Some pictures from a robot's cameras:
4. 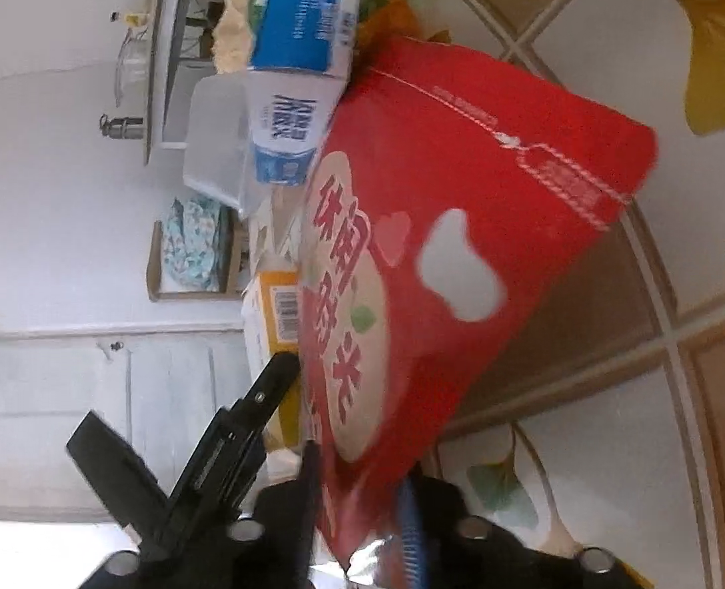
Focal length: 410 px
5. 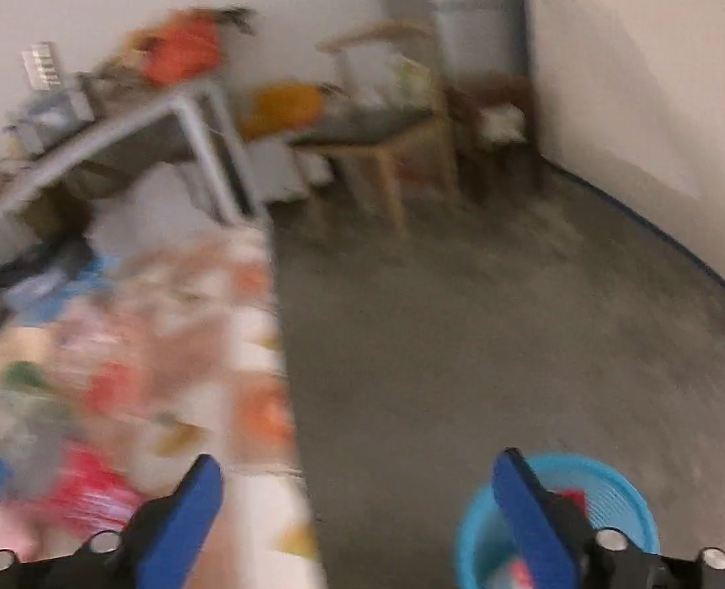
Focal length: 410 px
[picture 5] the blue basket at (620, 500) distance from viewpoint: 38.3 cm
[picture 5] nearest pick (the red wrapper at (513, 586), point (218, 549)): point (218, 549)
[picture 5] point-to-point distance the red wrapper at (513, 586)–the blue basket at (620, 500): 17.0 cm
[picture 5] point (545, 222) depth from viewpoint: 124.6 cm
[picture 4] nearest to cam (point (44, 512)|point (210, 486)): point (210, 486)
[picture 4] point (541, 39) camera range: 13.3 cm
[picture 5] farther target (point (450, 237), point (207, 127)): point (207, 127)
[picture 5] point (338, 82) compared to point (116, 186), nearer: point (116, 186)
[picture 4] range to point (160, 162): 180.2 cm
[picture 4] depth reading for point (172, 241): 153.8 cm
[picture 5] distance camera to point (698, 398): 61.8 cm
